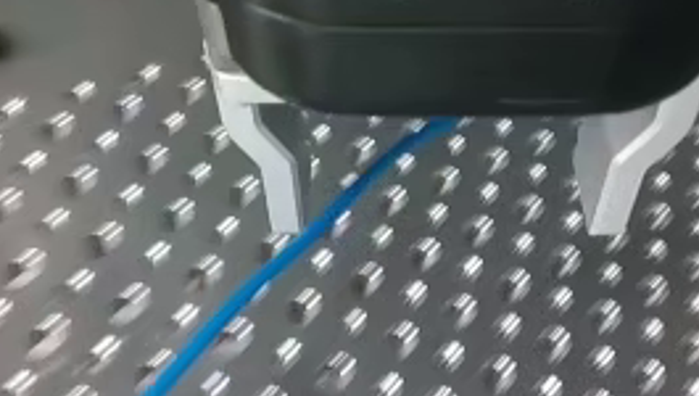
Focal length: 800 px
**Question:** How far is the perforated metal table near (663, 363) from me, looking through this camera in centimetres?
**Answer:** 22.8

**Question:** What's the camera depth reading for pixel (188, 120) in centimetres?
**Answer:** 24.5

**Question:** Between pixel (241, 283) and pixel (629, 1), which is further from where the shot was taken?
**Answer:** pixel (241, 283)

